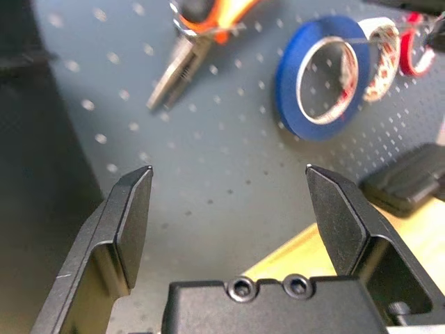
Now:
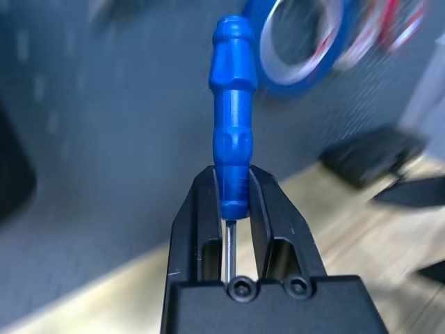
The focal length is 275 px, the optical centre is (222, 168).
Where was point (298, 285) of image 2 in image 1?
on the gripper
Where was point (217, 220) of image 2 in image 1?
on the gripper
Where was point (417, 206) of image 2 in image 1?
out of view
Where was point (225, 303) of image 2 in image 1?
on the gripper
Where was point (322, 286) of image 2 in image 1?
on the gripper
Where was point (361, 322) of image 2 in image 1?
on the gripper
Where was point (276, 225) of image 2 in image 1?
on the gripper
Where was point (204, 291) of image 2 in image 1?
on the gripper
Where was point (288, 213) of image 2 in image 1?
on the gripper
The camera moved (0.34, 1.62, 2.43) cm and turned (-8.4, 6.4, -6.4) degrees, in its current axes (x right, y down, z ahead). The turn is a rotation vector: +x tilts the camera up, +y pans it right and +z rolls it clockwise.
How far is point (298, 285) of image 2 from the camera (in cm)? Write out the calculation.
Same point in image 1: it moves with the camera, so can't triangulate
Depth: about 6.4 cm
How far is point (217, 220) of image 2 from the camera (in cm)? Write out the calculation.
Same point in image 1: it moves with the camera, so can't triangulate
Depth: about 9.0 cm
